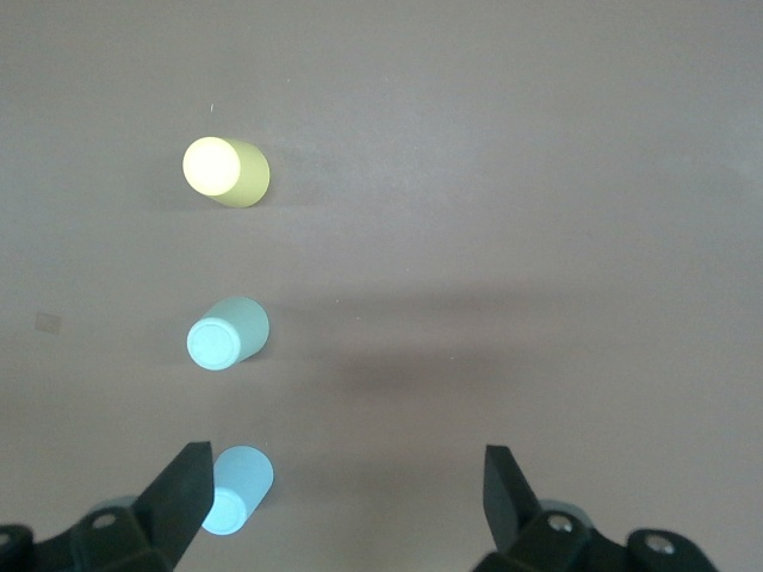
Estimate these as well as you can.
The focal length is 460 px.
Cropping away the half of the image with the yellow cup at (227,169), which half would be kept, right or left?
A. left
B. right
B

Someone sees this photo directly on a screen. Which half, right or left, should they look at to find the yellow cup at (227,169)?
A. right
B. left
B

